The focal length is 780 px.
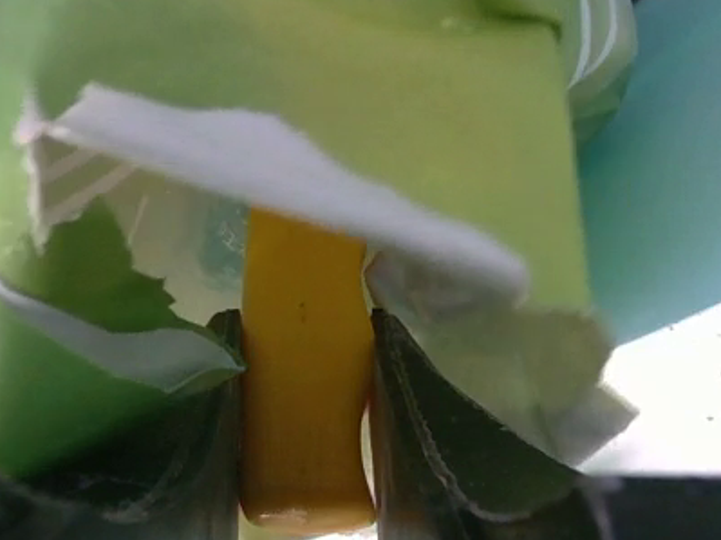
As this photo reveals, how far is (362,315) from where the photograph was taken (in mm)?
124

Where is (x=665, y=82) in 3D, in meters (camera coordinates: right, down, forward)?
(0.051, -0.032, 0.131)

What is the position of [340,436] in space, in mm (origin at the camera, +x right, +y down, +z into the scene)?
(-3, 24, 116)

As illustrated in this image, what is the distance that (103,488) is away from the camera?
0.07 m

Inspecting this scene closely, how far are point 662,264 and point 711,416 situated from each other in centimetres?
20.5

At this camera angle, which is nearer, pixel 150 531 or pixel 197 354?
pixel 150 531

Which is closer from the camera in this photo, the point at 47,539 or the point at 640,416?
the point at 47,539

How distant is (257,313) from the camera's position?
0.12 metres

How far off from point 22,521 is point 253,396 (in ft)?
0.26

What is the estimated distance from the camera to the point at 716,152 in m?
0.11

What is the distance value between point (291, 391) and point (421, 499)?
0.157ft

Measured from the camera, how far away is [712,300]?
11.2 cm

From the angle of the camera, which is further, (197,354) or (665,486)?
(197,354)

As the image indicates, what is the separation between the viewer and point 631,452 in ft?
1.06

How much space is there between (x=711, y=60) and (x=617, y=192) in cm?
2.6

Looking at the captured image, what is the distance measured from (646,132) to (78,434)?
9.7 centimetres

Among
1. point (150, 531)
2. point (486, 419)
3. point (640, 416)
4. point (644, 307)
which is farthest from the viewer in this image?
point (640, 416)

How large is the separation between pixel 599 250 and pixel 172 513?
84mm

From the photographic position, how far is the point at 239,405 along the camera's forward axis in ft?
0.36

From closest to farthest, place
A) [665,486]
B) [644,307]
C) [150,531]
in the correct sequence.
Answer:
[665,486] → [150,531] → [644,307]

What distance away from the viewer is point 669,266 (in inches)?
4.53

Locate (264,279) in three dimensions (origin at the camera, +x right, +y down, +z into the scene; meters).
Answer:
(-0.016, 0.001, 0.125)

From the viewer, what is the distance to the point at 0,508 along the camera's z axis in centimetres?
3.7
